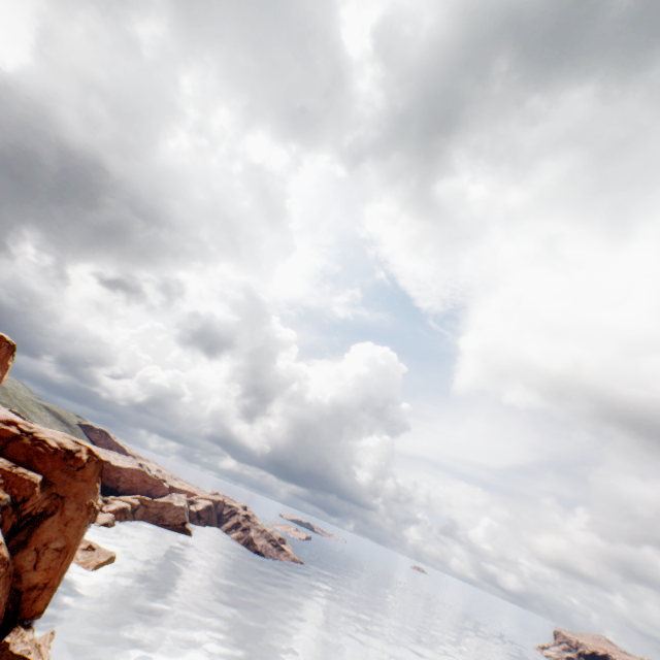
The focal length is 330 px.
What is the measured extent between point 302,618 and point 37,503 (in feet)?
216

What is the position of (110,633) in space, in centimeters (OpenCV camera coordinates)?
(-2953, 4093, 4447)

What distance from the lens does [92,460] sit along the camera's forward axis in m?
49.7

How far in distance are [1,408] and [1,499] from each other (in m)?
13.2

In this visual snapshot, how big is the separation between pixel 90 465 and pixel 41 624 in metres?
18.3

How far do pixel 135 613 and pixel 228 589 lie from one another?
30097mm

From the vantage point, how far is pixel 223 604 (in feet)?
220

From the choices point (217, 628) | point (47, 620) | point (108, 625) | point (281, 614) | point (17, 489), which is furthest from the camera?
point (281, 614)

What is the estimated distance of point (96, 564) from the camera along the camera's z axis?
198 feet

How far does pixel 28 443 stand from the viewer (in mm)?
43000

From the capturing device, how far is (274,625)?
67.3 m

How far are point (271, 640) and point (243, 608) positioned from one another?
37.8ft

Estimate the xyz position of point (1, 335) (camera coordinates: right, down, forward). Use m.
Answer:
(-39.00, 0.67, 39.19)

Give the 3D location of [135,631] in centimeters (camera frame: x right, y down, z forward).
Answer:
(-2772, 4302, 4706)

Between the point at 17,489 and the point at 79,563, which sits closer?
the point at 17,489

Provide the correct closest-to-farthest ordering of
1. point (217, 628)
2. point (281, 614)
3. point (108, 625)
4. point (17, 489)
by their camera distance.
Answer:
point (17, 489) → point (108, 625) → point (217, 628) → point (281, 614)

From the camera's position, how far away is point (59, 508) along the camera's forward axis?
4397 centimetres

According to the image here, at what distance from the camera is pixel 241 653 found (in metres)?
52.5

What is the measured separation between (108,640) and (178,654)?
31.3 ft

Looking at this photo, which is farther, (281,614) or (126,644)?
(281,614)

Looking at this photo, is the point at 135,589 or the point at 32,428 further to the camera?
the point at 135,589

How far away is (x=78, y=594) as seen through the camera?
50469 millimetres

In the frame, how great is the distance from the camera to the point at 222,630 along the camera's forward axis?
187 ft
